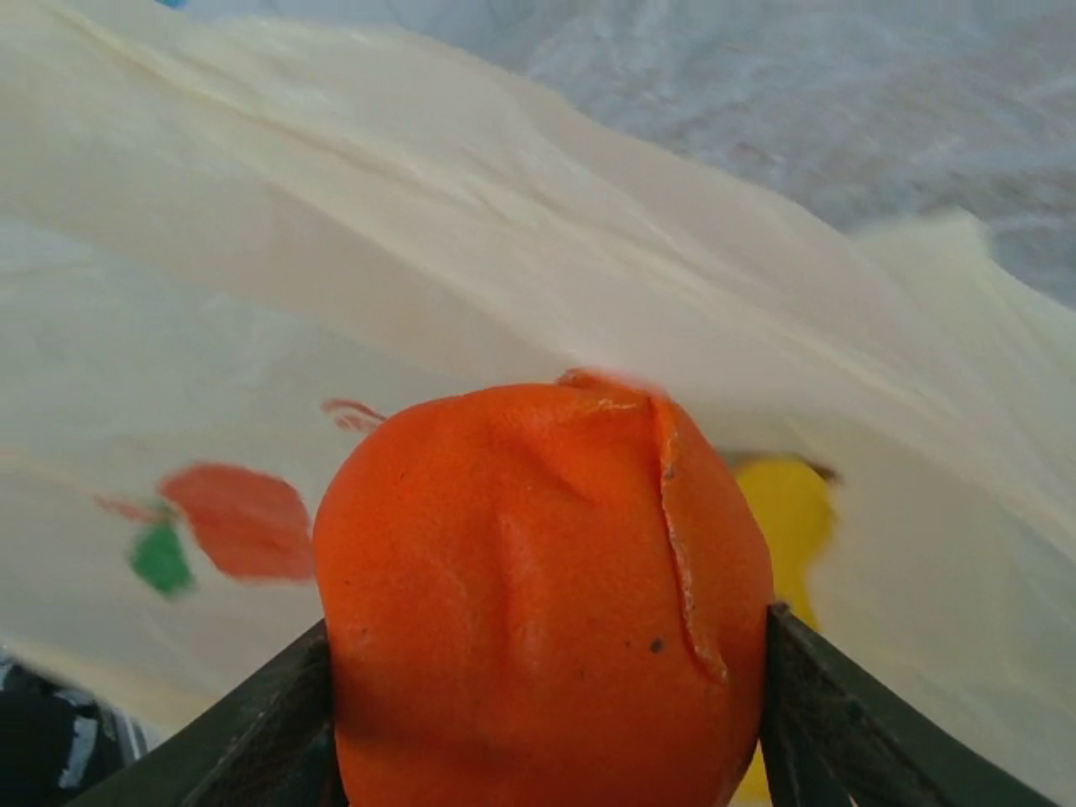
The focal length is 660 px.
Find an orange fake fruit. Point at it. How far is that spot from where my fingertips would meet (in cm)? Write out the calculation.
Where the fingertips would meet: at (558, 644), depth ≈ 9.5 cm
Orange fake fruit: at (538, 589), depth ≈ 7.7 cm
Ahead = object depth - fingertip depth = 7.7 - 9.5 = -1.8 cm
Right of the fingertips ≈ -0.3 cm
Down from the fingertips ≈ -1.3 cm
Distance = sqrt(ahead^2 + right^2 + down^2) = sqrt((-1.8)^2 + (-0.3)^2 + (-1.3)^2) = 2.2 cm
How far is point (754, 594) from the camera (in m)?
0.088
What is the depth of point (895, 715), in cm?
6.3
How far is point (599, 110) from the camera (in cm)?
47.5
